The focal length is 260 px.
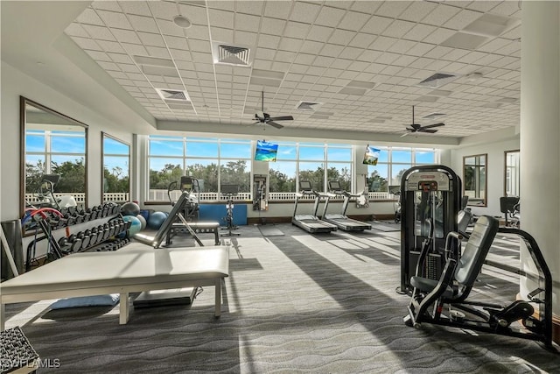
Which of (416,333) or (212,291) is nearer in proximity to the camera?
(416,333)

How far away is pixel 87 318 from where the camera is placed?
2.65 meters

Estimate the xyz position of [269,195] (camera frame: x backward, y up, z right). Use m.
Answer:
(-10.34, -0.35, -0.44)

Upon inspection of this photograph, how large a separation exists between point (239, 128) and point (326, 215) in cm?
464

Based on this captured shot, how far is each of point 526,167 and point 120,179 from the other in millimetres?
9021

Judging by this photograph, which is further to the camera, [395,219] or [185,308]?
[395,219]

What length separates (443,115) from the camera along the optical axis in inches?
302

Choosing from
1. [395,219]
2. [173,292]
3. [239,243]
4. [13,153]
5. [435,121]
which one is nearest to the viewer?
[173,292]

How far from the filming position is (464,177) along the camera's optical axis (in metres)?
11.5

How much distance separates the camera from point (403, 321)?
8.48 ft

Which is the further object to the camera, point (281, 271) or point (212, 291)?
point (281, 271)

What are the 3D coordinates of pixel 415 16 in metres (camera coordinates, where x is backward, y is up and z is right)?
(-3.19, 2.12, 1.68)

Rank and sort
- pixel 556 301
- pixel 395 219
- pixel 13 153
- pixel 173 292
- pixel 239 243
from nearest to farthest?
pixel 556 301 → pixel 173 292 → pixel 13 153 → pixel 239 243 → pixel 395 219

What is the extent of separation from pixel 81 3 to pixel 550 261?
500 centimetres

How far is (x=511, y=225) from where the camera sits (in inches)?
291

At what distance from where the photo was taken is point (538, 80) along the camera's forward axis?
2363 mm

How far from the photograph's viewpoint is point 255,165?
10.1 m

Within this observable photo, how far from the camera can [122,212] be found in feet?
23.6

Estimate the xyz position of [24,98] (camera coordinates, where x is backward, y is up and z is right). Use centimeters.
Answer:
(-399, 137, -395)

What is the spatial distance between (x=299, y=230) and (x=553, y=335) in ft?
20.5

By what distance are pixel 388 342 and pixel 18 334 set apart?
2.67 meters

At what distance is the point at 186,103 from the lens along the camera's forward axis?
263 inches

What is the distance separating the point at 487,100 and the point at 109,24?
7.87 meters
